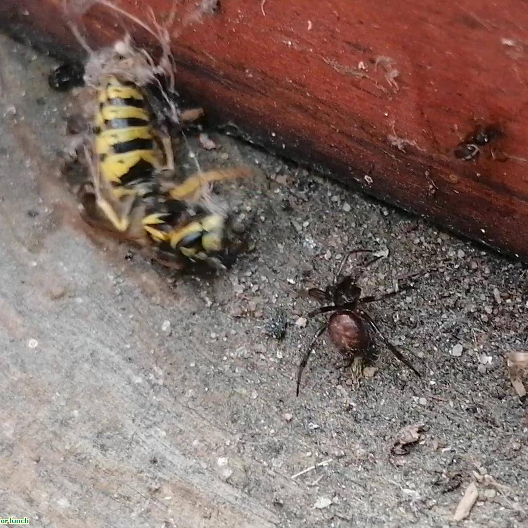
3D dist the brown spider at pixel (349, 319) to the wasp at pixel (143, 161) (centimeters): 1.7
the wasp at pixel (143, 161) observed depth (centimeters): 7.3
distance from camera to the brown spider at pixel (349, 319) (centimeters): 6.9
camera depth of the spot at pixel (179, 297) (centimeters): 7.2
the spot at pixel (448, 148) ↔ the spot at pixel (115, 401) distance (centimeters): 2.5
